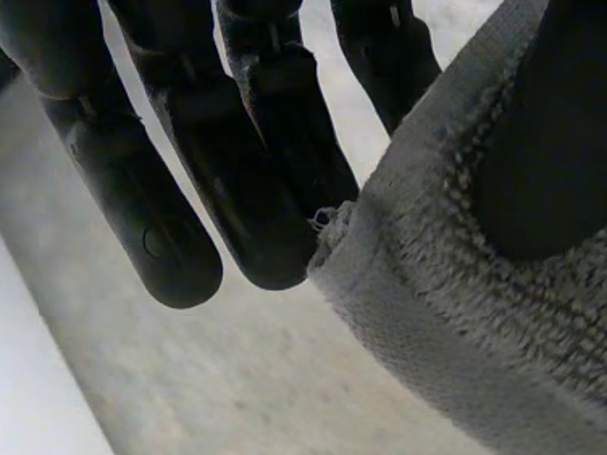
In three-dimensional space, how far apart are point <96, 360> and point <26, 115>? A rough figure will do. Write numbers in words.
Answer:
fifty-five centimetres
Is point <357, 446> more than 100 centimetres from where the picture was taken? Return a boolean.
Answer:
false
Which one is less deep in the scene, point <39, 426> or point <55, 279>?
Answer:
point <39, 426>
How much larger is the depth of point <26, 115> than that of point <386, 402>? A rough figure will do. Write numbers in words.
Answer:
fifty-seven centimetres
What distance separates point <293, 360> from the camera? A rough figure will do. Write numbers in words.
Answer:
sixty-five centimetres
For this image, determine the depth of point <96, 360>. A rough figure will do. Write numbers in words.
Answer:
seventy-eight centimetres
